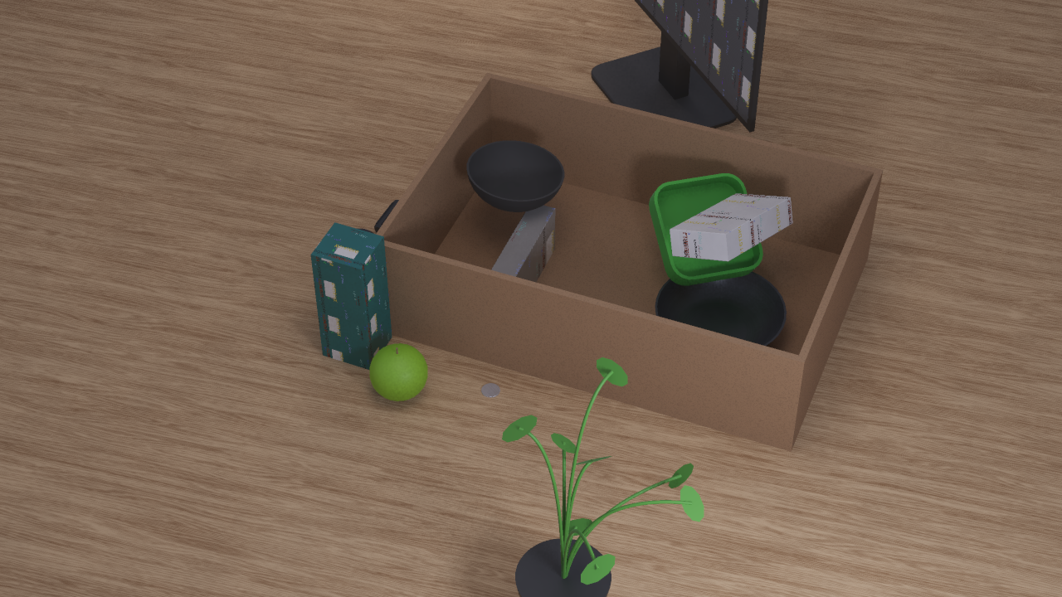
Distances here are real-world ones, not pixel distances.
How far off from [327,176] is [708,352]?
757 millimetres

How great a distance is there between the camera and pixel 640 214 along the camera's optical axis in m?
2.722

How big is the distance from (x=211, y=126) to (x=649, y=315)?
904 mm

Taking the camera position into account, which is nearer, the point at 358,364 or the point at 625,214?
the point at 358,364

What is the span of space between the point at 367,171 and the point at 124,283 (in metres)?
0.416

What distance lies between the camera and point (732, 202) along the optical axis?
253.1 centimetres

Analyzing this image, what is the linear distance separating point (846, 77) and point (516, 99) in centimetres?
60.2

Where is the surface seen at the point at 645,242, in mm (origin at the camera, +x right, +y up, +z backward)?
(168, 82, -2677)

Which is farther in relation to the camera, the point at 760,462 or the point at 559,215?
the point at 559,215

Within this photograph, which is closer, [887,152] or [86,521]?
[86,521]

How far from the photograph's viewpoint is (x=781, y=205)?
2504 millimetres

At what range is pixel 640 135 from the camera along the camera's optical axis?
2.652m

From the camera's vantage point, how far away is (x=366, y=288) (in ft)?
7.877

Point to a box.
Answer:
[352,294]

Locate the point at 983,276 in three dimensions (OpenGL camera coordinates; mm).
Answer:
(654, 32, -2628)

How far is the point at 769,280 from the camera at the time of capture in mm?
2618

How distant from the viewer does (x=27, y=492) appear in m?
2.344

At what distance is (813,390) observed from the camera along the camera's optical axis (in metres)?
2.448
